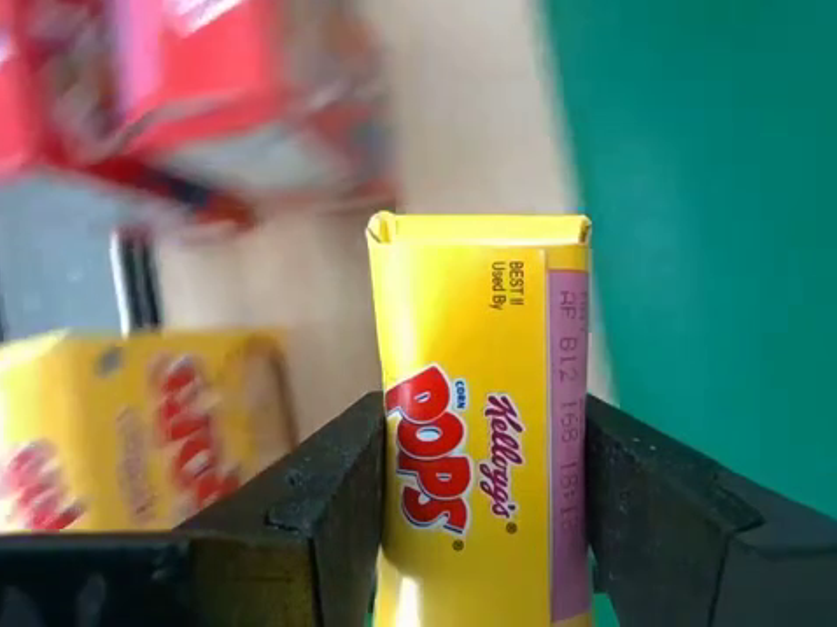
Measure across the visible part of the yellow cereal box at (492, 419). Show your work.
True span ≈ 3.1 cm
Edge pixels: (387, 419), (583, 419)
Apparent span = 583 − 387 = 196 px
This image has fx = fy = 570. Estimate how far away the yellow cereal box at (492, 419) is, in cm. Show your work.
Depth = focal length × true span ÷ apparent span = 570 × 3.1 ÷ 196 = 9.0 cm
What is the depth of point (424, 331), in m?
0.088
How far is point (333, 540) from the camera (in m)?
0.065
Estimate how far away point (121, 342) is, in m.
0.161
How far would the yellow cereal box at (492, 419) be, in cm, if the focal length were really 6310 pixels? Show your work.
Depth = focal length × true span ÷ apparent span = 6310 × 3.1 ÷ 196 = 99.8 cm
